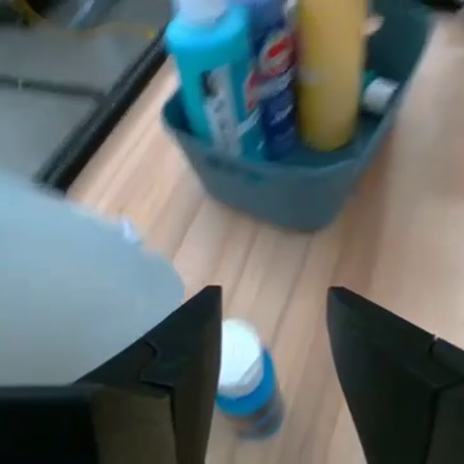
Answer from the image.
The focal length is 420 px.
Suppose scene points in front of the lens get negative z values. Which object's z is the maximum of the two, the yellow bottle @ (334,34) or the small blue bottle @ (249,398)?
The small blue bottle

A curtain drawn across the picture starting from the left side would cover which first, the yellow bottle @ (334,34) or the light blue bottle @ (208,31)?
The light blue bottle

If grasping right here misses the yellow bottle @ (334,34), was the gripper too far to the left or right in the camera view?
Left

